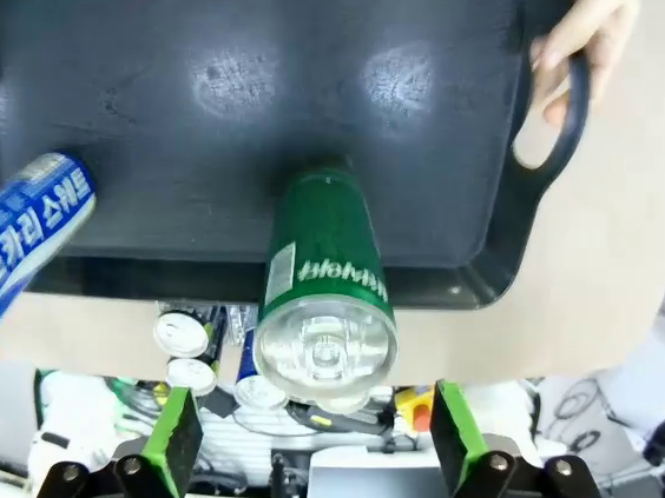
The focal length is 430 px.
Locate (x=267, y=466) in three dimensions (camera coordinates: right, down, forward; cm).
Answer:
(-15.4, 51.6, 91.9)

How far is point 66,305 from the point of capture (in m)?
0.501

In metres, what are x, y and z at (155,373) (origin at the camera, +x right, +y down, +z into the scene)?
(-0.254, 0.178, 0.561)

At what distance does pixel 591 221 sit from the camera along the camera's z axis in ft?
1.516

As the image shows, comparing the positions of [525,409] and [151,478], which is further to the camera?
[525,409]

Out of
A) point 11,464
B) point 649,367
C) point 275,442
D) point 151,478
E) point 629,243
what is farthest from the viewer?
point 11,464

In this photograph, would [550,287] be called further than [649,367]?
No

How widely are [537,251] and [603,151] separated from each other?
14.7 centimetres

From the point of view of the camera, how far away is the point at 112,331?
0.522 meters

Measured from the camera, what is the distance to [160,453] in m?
0.093

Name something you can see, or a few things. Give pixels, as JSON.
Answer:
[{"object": "tray", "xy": [301, 84]}]

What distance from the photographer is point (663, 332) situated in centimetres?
159.2

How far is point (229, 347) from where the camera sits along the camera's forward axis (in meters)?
0.539

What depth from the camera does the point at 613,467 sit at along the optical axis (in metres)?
2.442

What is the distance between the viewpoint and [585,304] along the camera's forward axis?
0.524m

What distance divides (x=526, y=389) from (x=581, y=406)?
1.692 m

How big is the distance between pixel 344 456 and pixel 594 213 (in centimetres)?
67.4

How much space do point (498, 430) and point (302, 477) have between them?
45.2cm
